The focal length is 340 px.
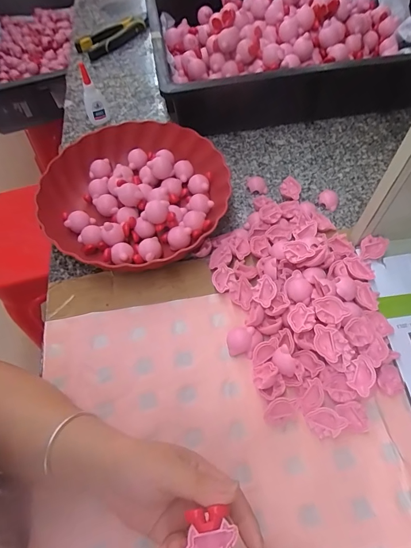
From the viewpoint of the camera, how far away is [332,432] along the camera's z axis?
314 millimetres

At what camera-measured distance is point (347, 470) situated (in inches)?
12.04

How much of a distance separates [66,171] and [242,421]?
0.387 metres

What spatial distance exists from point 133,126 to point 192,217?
0.173 meters

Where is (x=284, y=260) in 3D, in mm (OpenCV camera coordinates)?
(92, -14, 401)

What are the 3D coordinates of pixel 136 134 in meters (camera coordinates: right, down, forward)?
(-0.098, -0.197, 0.511)

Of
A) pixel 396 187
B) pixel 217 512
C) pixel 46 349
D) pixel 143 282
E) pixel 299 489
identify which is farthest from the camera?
pixel 143 282

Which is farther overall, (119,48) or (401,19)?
(119,48)

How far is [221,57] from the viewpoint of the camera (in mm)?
548

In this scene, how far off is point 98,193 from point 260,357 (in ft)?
0.990

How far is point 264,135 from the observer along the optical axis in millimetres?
553

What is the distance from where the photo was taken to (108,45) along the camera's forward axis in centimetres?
67.5

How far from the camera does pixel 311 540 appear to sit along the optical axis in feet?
0.922

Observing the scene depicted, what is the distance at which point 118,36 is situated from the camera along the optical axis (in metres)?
0.681

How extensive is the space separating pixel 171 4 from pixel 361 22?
1.036 feet

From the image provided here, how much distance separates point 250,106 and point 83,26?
1.547 feet

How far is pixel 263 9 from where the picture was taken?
55.4 centimetres

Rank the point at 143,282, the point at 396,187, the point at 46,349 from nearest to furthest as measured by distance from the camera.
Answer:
the point at 396,187 < the point at 46,349 < the point at 143,282

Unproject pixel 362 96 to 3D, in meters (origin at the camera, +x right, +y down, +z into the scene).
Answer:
(0.240, -0.269, 0.536)

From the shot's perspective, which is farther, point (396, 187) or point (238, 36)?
point (238, 36)

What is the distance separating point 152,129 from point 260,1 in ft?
0.877

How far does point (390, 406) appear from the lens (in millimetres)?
332
